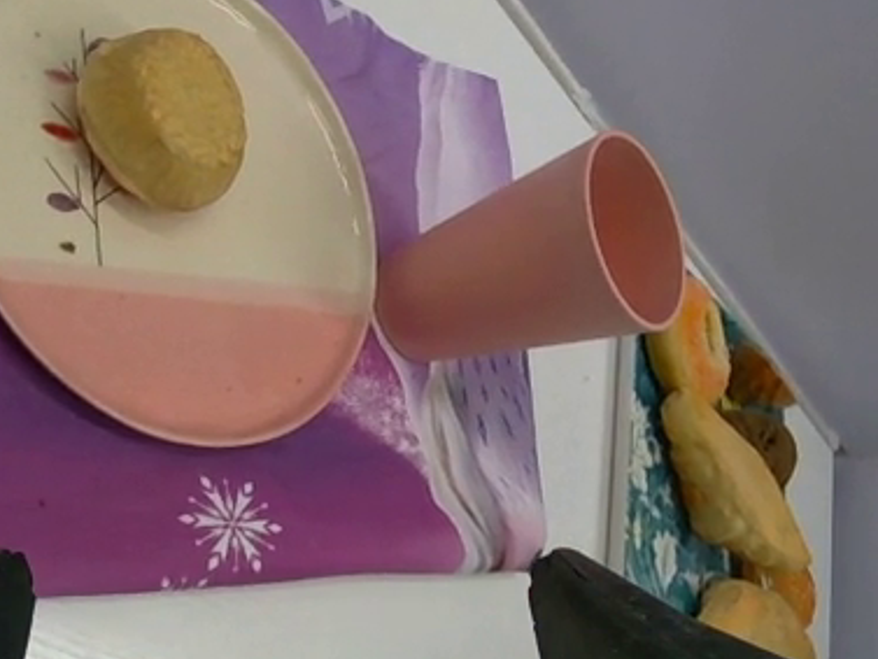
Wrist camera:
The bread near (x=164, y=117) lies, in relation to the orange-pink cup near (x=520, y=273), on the left side of it in the image.
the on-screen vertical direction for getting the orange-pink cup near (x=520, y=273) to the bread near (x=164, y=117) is up
